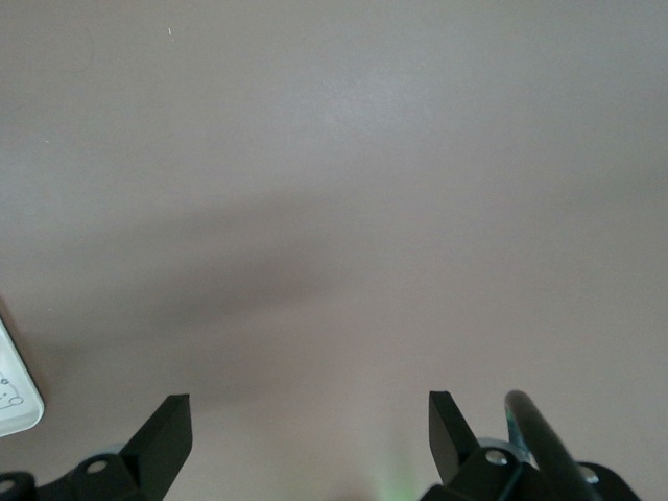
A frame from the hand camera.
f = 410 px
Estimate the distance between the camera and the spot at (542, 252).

Its depth is about 57.9 cm.

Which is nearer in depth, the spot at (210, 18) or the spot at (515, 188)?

Pretty sure it's the spot at (210, 18).

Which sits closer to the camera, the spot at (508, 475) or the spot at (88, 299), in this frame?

The spot at (508, 475) is nearer.

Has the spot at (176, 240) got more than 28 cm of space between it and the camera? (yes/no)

yes

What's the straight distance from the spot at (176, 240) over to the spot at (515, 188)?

It's about 46.4 cm.

